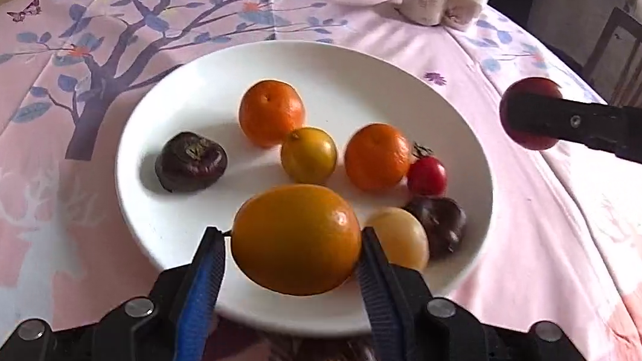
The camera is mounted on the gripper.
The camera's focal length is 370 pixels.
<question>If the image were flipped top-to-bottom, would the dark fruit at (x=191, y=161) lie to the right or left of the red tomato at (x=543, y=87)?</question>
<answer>left</answer>
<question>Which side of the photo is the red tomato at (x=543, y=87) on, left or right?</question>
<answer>right</answer>
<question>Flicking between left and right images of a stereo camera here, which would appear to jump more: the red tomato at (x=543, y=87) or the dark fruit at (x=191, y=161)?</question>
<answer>the red tomato</answer>
